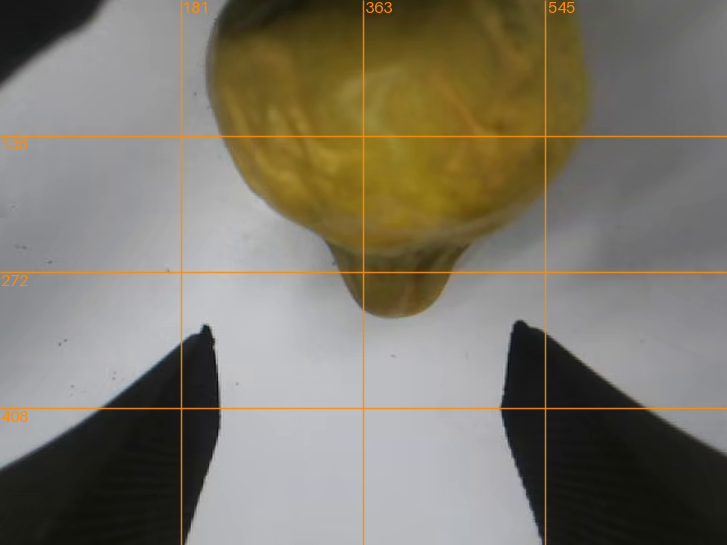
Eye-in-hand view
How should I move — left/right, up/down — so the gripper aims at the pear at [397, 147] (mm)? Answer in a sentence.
The in-plane displacement between the gripper axis and the pear at [397, 147] amounts to 6 mm to the right and 50 mm up.
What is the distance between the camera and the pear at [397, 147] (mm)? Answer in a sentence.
The pear at [397, 147] has a depth from the camera of 93 mm.
